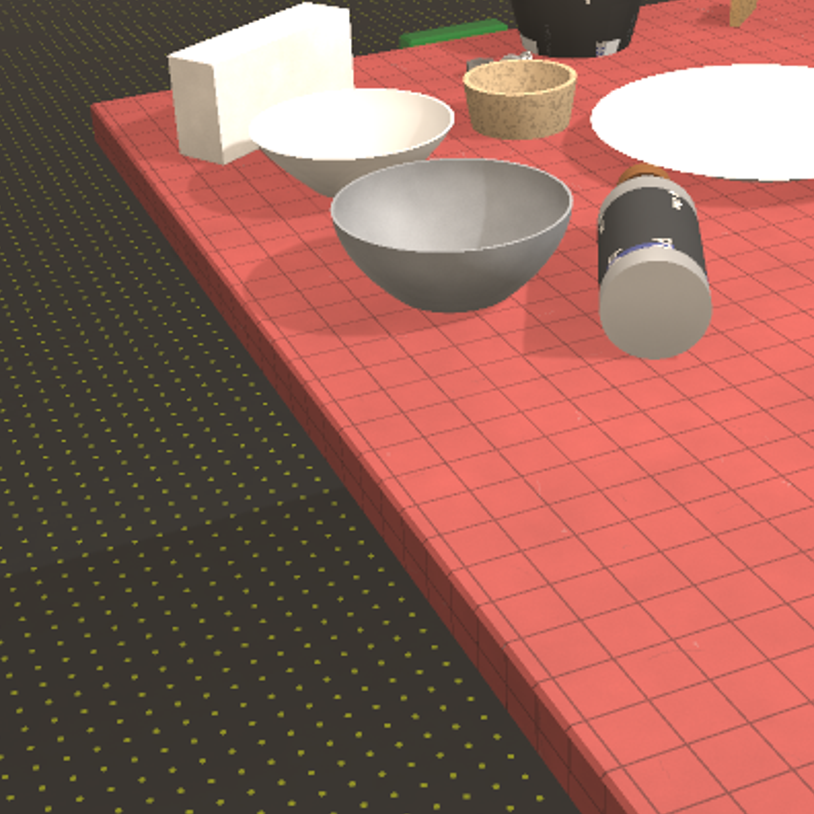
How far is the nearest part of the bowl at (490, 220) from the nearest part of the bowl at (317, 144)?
approximately 4 centimetres
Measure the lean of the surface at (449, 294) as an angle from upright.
approximately 38°
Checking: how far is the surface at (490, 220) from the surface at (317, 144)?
approximately 17 centimetres
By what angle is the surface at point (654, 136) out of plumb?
approximately 70°
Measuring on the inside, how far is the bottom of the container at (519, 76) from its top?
approximately 3 centimetres
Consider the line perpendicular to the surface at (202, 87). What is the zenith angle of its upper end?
approximately 90°
